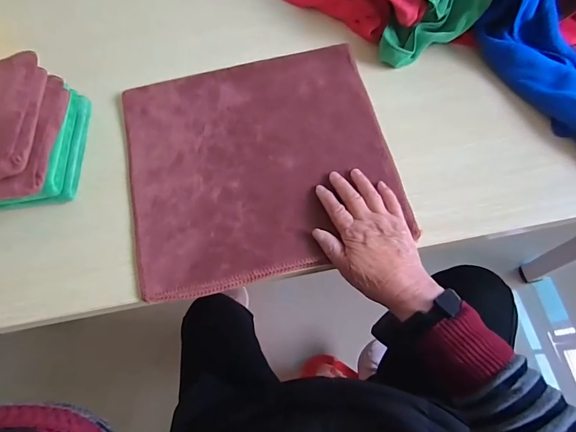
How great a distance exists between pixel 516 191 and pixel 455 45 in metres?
0.25

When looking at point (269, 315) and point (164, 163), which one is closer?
point (164, 163)

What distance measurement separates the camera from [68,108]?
494 millimetres

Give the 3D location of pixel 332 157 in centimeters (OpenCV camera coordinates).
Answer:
(5.6, -7.4, 47.0)

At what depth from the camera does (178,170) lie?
0.48m

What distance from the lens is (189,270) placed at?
42.7 centimetres

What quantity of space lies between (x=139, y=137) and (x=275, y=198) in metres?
0.21

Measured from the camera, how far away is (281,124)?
1.629 feet

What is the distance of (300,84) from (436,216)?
258mm

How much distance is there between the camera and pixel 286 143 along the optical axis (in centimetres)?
48.2

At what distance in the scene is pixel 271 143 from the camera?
1.590ft

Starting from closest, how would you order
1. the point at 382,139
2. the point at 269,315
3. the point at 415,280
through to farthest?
the point at 415,280 → the point at 382,139 → the point at 269,315

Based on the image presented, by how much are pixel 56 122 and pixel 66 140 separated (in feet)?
0.08

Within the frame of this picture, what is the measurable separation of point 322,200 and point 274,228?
0.210 ft

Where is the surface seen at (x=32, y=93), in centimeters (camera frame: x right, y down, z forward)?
(-29.9, -14.3, 43.5)

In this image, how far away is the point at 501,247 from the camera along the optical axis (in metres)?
1.23

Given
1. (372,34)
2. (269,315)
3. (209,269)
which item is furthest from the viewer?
(269,315)

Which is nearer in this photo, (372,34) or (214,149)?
(214,149)

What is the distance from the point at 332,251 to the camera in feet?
1.34

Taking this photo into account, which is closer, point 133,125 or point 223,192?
point 223,192

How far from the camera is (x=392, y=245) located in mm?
395

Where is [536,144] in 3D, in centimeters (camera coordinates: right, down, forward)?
(31.7, -9.1, 47.5)

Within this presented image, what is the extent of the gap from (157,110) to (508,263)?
46.66 inches
